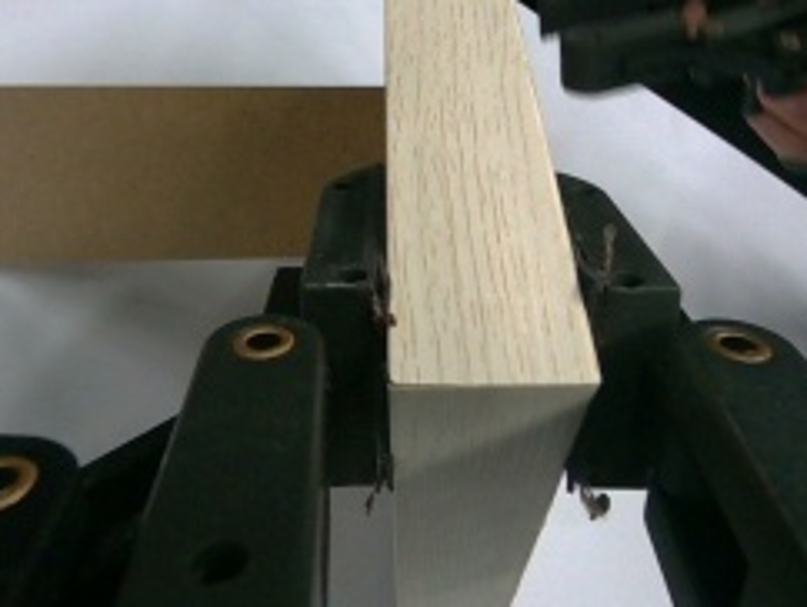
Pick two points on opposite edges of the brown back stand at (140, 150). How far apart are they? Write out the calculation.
Actual span ~ 5.6 cm
Endpoints: (140, 88), (140, 258)
Apparent span = 258 - 88 = 170 px
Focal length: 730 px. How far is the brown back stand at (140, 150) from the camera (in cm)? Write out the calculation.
Depth = focal length * actual span / apparent span = 730 * 5.6 / 170 = 24.0 cm
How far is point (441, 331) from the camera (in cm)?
7.3
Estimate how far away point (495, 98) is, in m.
0.099
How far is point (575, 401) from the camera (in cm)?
7.1
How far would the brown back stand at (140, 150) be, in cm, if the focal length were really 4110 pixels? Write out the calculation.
Depth = focal length * actual span / apparent span = 4110 * 5.6 / 170 = 135.4 cm
